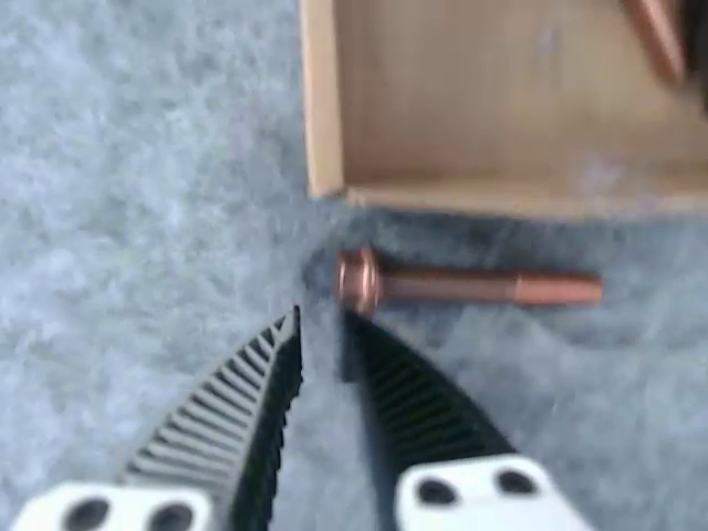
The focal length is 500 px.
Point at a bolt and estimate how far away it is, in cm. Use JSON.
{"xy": [465, 290], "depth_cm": 12.5}
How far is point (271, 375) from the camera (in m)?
0.099
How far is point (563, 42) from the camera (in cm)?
11.9
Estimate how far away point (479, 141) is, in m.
0.122
